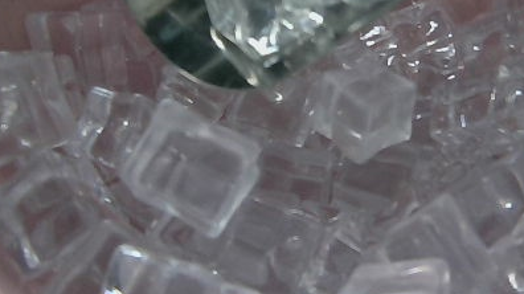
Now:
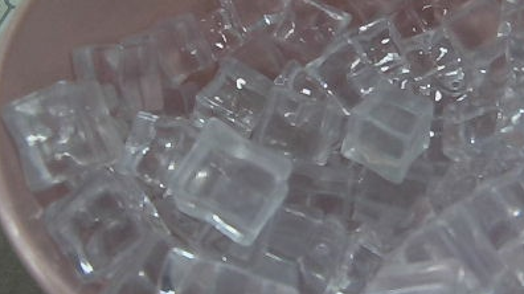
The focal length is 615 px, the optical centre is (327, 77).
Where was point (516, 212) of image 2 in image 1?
[508, 204]
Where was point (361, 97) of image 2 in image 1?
[344, 74]
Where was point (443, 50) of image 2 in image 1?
[434, 25]
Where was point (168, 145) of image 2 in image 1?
[126, 123]
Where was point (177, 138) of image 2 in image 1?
[135, 117]
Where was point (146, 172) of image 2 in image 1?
[101, 154]
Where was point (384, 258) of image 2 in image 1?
[362, 254]
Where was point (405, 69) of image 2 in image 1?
[392, 44]
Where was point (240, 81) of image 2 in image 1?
moved
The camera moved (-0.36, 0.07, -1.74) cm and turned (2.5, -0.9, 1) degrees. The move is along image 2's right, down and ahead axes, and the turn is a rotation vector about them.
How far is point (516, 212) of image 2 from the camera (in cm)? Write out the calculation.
In image 1: (508, 204)
Lens distortion: small
Corrected for the turn = (508, 204) rotated by (-2.5, 0.9, -1) degrees = (523, 230)
Disparity in y = 230 - 212 = 18 px
Pixels from centre = 230 - 77 = 153 px
Depth = (focal length * move down - pixels from centre * move ahead) / disparity = (615 * 0.07 - 153 * (-1.74)) / 18 = (43.05 - (-266.22)) / 18 = 309.27 / 18 = 17.2 cm
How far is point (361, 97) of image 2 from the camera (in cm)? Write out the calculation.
In image 1: (344, 74)
Lens distortion: small
Corrected for the turn = (344, 74) rotated by (-2.5, 0.9, -1) degrees = (354, 100)
Disparity in x = 354 - 361 = -7 px, too small to triangulate
Depth by eye: about 21.6 cm
